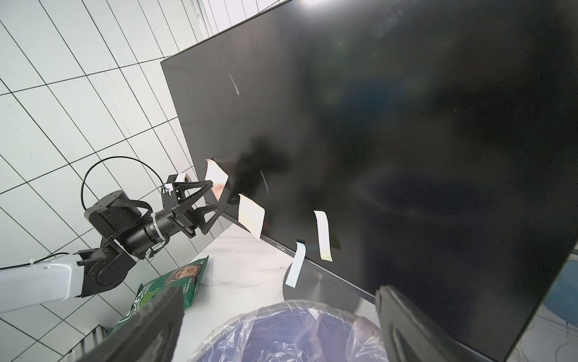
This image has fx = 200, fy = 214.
distance between the surface at <297, 100> and the surface at <169, 29> - 0.639 metres
viewer distance to the surface at <282, 85> - 0.248 metres
Euclidean distance the surface at <505, 62> to the surface at <282, 85> - 0.189 metres
the surface at <172, 40> depth from viewpoint - 0.639 metres
deeper of the surface at <297, 100> and the surface at <505, 62> - the surface at <297, 100>
the surface at <343, 207> z distance from camera - 0.262 metres
the surface at <343, 207> distance from the surface at <172, 40> - 0.724 metres
